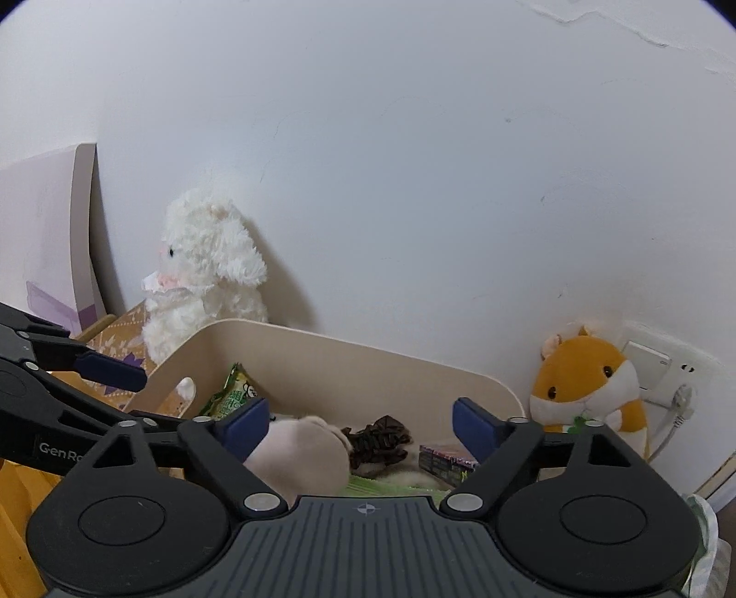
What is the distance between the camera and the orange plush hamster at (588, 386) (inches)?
10.1 inches

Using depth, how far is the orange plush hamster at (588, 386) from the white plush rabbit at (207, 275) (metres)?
0.375 metres

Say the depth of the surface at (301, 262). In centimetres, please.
38.4 centimetres

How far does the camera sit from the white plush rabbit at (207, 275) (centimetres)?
31.5 centimetres

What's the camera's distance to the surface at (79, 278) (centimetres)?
44.5 centimetres

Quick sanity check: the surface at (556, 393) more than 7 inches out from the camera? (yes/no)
Yes

